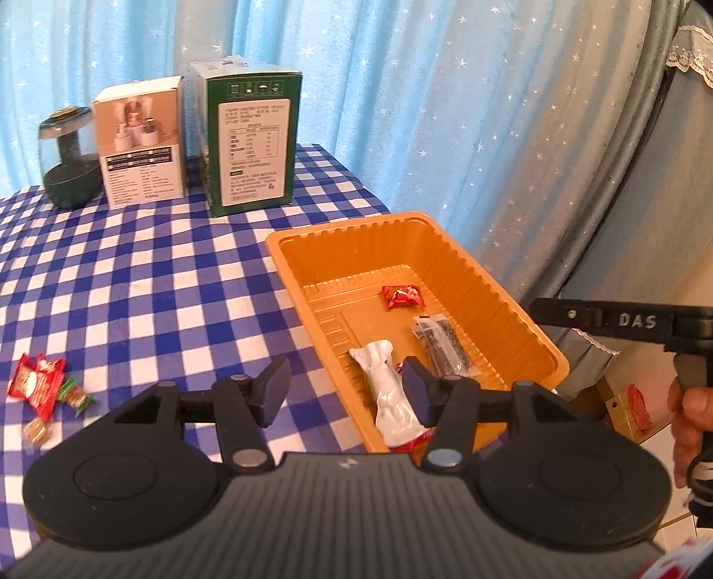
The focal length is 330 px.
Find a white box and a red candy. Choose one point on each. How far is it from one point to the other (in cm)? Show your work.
White box: at (143, 143), depth ≈ 39.2 cm
Red candy: at (402, 295), depth ≈ 37.2 cm
Gap in the image plane ≈ 42.3 cm
Depth gap = 39.2 - 37.2 = 2.0 cm
Straight-line distance = sqrt(gap in the image plane^2 + depth gap^2) = sqrt(42.3^2 + 2.0^2) = 42.3 cm
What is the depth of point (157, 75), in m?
0.58
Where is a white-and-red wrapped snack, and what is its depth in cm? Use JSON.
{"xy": [389, 394], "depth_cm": 26.5}
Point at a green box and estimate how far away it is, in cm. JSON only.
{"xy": [250, 138], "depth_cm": 39.5}
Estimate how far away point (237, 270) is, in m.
0.38
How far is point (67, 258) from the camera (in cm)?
33.8
